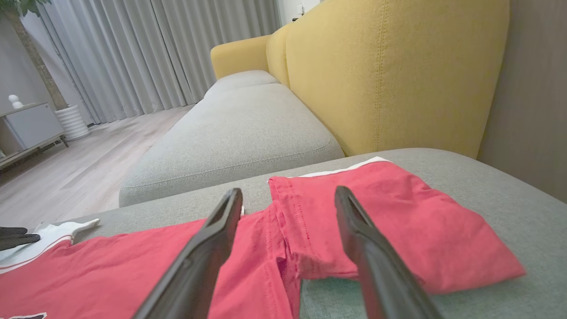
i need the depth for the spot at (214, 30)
approximately 314.3 cm
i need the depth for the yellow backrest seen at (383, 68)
approximately 45.4 cm
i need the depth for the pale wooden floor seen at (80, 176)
approximately 155.8 cm
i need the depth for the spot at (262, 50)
approximately 249.4 cm
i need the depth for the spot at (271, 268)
approximately 16.8 cm
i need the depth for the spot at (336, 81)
approximately 62.8 cm
